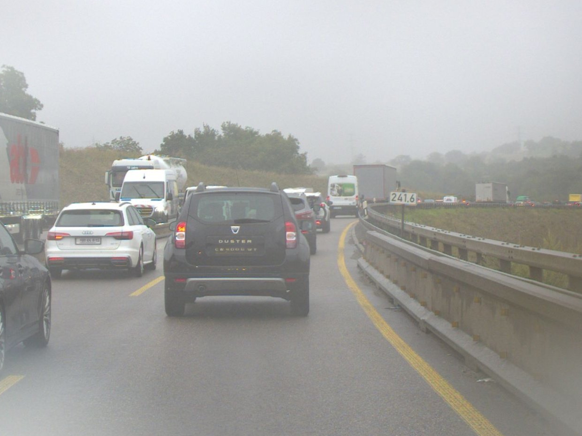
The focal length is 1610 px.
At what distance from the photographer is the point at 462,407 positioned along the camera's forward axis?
11.5m

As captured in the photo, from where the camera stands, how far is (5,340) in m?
11.3

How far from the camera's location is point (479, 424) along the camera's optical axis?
1050cm

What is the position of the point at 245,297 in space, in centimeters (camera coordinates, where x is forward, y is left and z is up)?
(1905, 54, -94)

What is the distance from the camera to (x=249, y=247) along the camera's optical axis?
18.9 meters

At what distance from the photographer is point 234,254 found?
18.9m

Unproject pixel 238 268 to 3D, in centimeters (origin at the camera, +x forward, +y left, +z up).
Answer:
(1896, 61, -59)

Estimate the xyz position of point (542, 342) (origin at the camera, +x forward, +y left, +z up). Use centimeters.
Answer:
(1129, -175, -86)

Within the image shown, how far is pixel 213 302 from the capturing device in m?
19.0

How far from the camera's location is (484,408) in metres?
11.3

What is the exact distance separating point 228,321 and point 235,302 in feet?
0.77

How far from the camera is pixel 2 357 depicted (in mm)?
11036

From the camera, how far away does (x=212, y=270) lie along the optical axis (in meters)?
19.1
